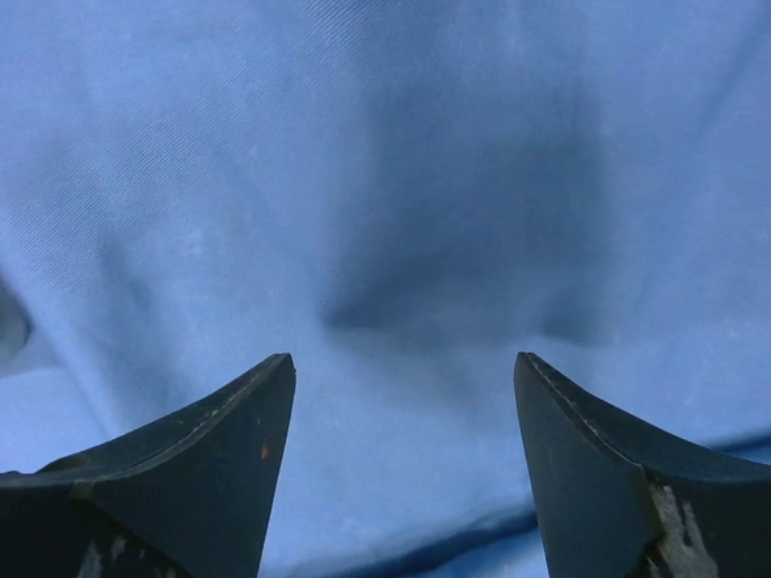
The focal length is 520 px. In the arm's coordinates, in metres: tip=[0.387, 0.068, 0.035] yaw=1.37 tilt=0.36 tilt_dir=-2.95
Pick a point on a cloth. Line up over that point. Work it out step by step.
Cloth: at (412, 182)
Spot straight below the gripper: (411, 331)
Offset right in the image ≈ 0.001 m
Offset up in the image ≈ 0.049 m
Image right, in the arm's axes = (cos(yaw), sin(yaw)) = (cos(1.37), sin(1.37)) = (0.199, 0.980)
Image up, in the arm's axes = (-sin(yaw), cos(yaw)) = (-0.980, 0.199)
Move = offset right × image right + offset up × image up = 0.001 × (0.199, 0.980) + 0.049 × (-0.980, 0.199) = (-0.048, 0.011) m
New position = tip + move = (0.387, 0.068) + (-0.048, 0.011) = (0.339, 0.079) m
Distance to move = √((-0.048)² + 0.011²) = 0.049 m
Already lined up (within 0.02 m)? 0.049 ≥ 0.02, so no
